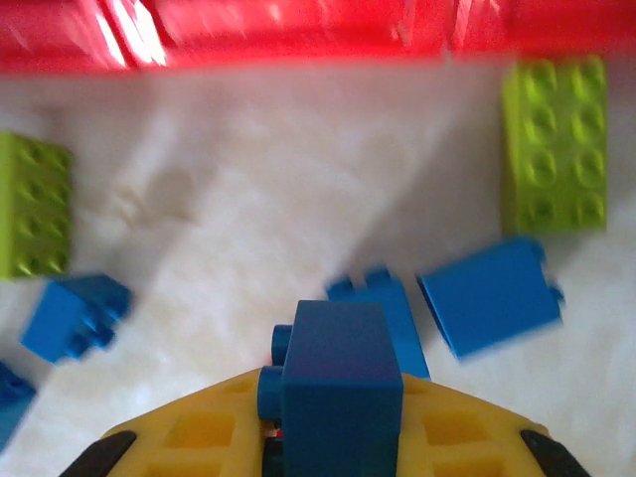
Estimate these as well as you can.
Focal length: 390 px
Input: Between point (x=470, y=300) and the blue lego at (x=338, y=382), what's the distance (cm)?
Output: 8.9
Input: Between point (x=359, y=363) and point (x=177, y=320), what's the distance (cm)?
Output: 14.0
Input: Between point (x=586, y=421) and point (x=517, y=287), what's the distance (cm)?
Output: 7.8
